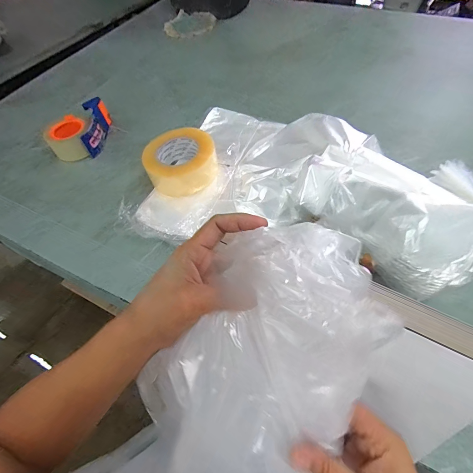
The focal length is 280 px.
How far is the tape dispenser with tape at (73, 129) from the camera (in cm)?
64.6
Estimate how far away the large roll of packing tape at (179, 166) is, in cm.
52.7
